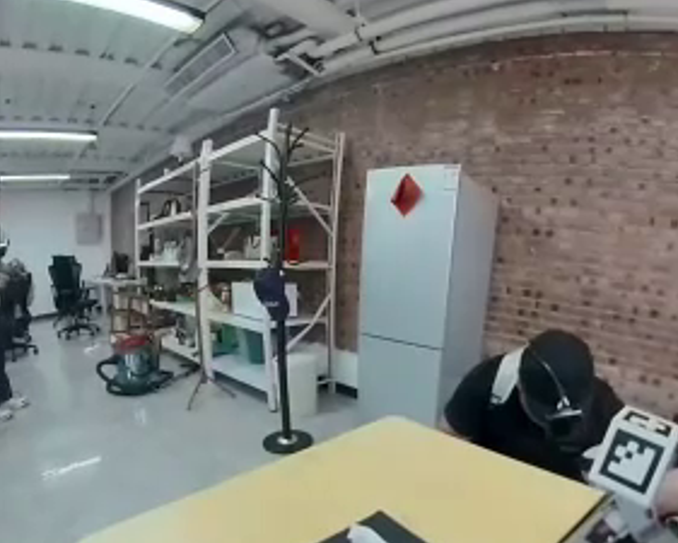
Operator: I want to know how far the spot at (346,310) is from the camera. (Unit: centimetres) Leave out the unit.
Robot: 287
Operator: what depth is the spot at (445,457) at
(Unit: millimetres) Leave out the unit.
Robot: 546
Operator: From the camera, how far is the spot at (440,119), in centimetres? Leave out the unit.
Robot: 233
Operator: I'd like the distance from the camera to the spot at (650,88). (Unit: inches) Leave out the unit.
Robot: 57
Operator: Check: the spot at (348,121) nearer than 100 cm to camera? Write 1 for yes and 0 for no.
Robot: 0
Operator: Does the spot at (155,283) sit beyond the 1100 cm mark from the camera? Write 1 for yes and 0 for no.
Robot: 0
